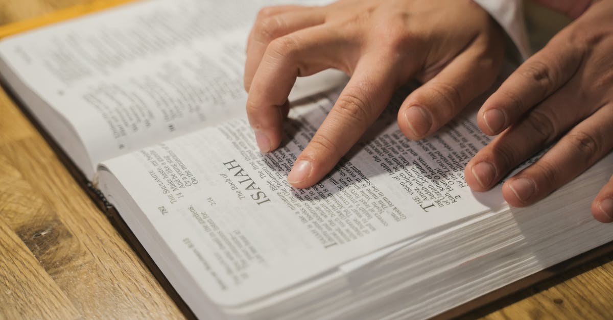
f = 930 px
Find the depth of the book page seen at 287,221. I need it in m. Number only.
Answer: 0.41
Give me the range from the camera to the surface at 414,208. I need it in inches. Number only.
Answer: 16
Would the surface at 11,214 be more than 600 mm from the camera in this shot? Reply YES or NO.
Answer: NO
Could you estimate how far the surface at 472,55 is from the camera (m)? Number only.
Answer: 0.48
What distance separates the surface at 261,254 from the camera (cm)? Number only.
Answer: 39
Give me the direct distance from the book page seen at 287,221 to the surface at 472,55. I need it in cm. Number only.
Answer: 14
